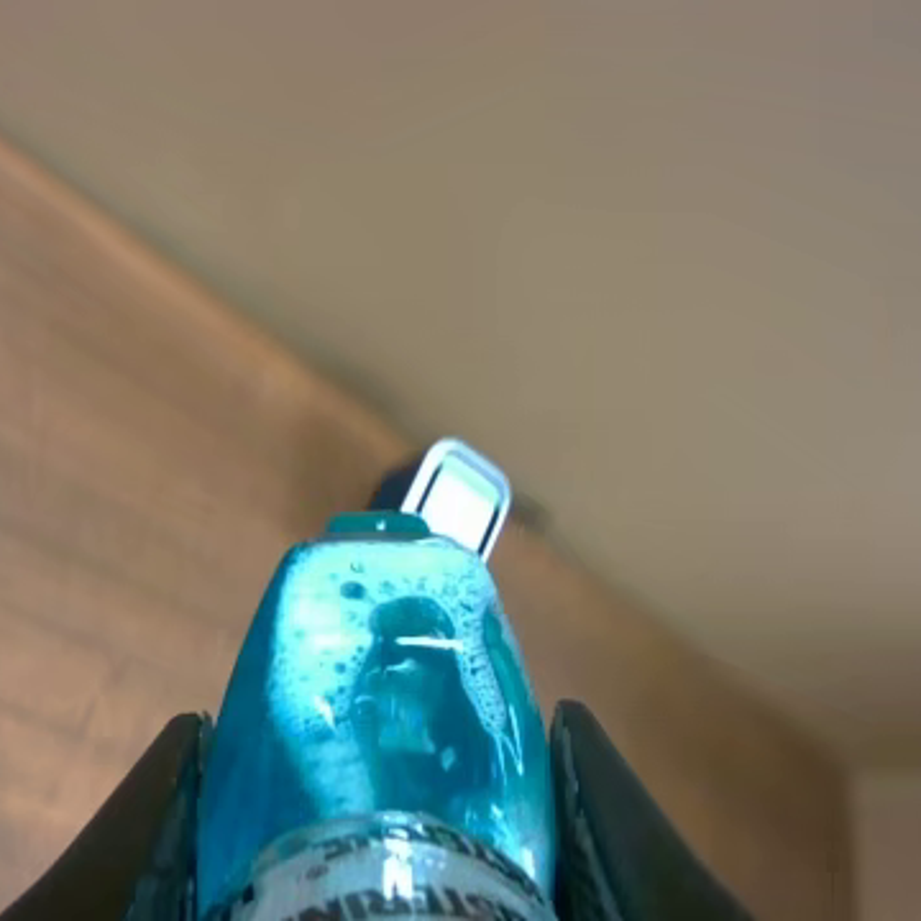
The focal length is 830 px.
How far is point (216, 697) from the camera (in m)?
0.55
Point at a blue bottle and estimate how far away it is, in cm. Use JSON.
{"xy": [377, 768], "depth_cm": 7.5}
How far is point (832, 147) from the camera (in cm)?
46.1
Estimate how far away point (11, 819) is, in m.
0.45
